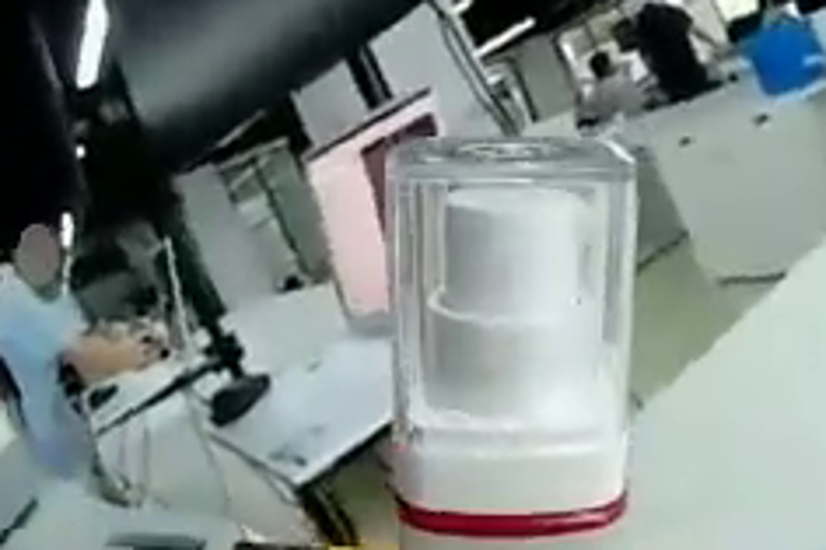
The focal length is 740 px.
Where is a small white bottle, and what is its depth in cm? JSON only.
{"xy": [512, 229], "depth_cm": 7.6}
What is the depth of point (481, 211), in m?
0.076
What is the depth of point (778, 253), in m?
2.852
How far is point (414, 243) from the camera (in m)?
0.079
